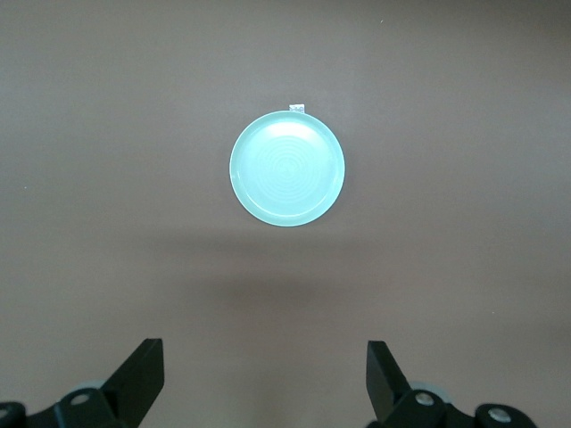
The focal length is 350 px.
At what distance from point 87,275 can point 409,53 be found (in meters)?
0.65

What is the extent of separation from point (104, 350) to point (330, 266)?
43.0cm

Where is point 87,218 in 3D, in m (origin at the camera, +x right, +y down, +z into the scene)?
(-0.335, 0.002, 0.574)

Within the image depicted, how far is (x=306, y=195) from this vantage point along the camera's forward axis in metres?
0.58

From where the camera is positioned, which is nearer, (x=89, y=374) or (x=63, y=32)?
(x=63, y=32)

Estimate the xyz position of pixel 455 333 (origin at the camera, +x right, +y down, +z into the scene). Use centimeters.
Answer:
(30.6, 21.3, 62.8)

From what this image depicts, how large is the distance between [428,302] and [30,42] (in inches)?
30.62

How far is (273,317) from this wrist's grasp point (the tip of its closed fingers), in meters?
0.46

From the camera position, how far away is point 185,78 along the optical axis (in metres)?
0.54

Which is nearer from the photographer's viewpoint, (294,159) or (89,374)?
(294,159)

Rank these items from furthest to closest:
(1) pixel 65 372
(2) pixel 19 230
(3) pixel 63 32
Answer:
(1) pixel 65 372 > (2) pixel 19 230 > (3) pixel 63 32

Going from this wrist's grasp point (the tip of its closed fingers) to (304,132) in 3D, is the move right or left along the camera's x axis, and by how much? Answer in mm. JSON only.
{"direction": "right", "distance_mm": 37}

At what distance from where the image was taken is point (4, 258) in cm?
58.1

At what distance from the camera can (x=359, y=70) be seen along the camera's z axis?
54.9 cm

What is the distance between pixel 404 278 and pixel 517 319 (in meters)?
0.23

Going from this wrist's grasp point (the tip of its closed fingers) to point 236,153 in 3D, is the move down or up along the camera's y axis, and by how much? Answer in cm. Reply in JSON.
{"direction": "up", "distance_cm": 16.6}

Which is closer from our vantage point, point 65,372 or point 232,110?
point 232,110

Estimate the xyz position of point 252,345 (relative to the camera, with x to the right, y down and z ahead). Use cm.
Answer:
(-6.4, 23.0, 62.0)

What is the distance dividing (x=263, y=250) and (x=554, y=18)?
1.954 ft

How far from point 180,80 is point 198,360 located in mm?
482

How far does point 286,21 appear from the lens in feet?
1.75

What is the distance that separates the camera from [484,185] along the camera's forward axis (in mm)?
586

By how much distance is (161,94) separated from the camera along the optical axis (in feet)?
1.79

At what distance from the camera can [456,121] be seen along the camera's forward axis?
0.57 meters

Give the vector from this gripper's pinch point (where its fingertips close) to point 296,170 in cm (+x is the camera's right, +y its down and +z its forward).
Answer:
(2.4, -14.0, 40.6)

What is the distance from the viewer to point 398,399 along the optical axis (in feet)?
0.36

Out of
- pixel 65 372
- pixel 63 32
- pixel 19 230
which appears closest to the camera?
pixel 63 32
